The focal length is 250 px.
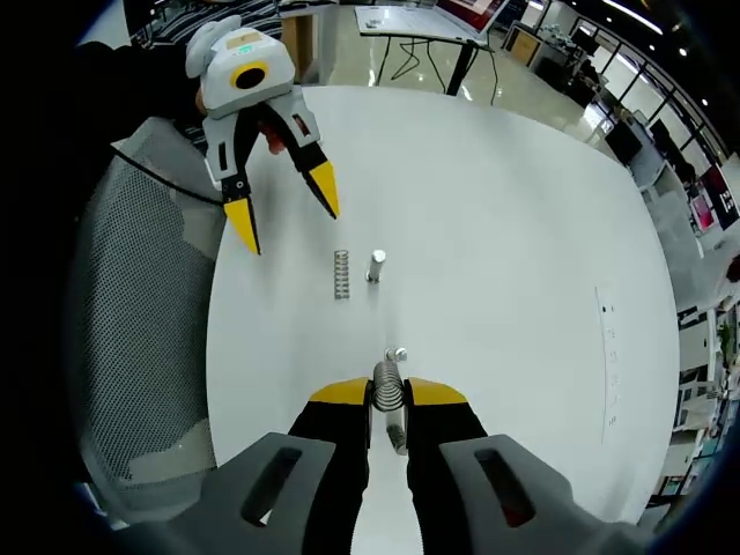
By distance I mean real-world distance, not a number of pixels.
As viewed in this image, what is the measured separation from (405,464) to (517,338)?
0.194m

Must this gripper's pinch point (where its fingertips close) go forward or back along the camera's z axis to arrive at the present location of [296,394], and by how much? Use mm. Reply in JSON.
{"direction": "forward", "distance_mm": 90}

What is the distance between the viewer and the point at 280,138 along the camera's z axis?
0.191 meters

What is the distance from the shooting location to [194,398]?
213 mm

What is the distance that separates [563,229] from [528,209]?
8.1cm

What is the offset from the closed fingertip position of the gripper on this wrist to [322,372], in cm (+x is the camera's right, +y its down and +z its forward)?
(-6.1, 3.5, 10.1)

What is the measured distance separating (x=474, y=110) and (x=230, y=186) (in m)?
0.514

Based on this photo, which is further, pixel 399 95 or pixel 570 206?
pixel 399 95

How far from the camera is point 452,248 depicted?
29.0 centimetres

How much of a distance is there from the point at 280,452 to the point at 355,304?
205 millimetres

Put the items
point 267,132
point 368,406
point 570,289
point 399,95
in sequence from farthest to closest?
point 399,95, point 570,289, point 267,132, point 368,406

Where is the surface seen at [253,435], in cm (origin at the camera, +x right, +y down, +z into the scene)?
(-13.1, 16.8, 19.2)

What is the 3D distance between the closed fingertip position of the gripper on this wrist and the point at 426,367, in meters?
0.126

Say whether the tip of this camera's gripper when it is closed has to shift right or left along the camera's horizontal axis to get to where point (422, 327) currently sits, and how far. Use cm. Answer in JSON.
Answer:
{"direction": "right", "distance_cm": 4.2}

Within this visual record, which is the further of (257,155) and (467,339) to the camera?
(257,155)

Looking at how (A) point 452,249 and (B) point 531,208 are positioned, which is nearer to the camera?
(A) point 452,249

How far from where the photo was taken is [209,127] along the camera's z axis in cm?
13.8

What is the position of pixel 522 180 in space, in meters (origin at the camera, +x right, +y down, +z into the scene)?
(0.250, -0.165, 0.355)

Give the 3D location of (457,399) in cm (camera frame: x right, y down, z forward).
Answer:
(3.0, 4.8, 8.3)

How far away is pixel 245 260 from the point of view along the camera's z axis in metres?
0.259

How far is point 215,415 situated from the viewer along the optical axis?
0.193 m

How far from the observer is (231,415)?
0.644 feet

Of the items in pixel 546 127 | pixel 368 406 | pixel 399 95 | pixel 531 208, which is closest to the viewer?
pixel 368 406

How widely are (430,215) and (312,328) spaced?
19.8 centimetres

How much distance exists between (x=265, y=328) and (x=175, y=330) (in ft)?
0.406

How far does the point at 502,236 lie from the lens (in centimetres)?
30.6

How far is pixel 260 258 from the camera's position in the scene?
0.262 m
